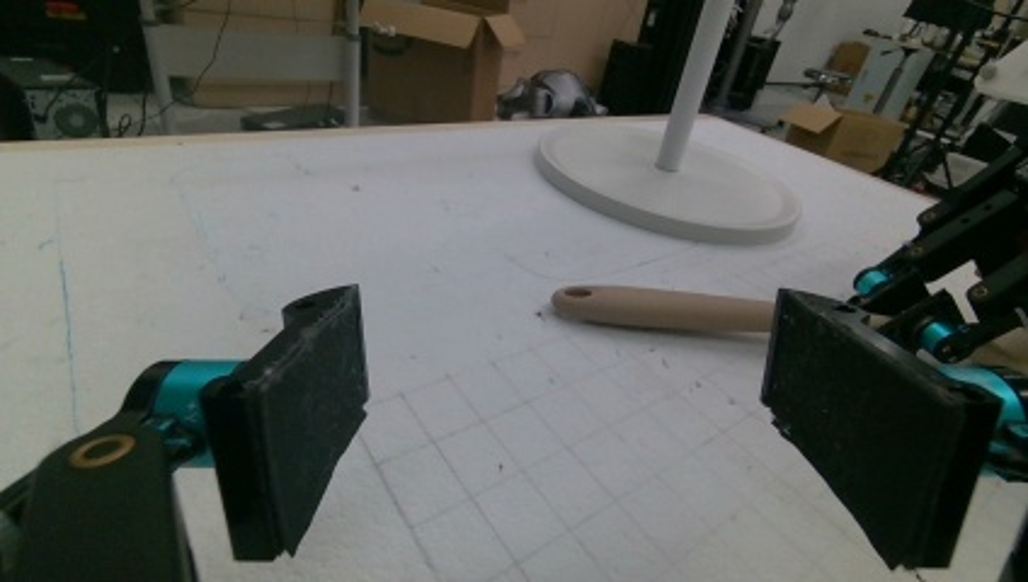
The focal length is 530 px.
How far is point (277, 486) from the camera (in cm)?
6.8
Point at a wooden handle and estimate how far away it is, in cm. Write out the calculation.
Location: (660, 309)
Edge pixels: (660, 328), (663, 289)
Span in pixels = sqrt((663 - 660)^2 + (328 - 289)^2) = 39 px
Real span: about 1.8 cm
Distance from the camera = focal length * real span / span in pixels = 530 * 1.8 / 39 = 24.5 cm
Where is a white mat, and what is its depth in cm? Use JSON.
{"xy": [364, 217], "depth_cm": 29.8}
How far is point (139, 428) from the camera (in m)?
0.065
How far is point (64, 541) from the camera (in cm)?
4.7
